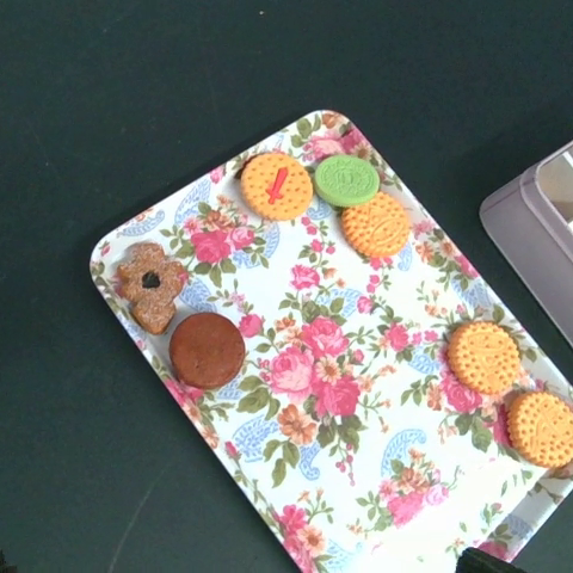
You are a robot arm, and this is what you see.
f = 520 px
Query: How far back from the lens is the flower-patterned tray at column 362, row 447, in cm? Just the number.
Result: 31.6
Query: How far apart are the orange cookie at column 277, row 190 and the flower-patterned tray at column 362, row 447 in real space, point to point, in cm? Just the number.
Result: 17.0
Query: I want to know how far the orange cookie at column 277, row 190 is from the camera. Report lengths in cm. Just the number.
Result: 33.9
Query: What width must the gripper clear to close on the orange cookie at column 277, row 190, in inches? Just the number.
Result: 1.9
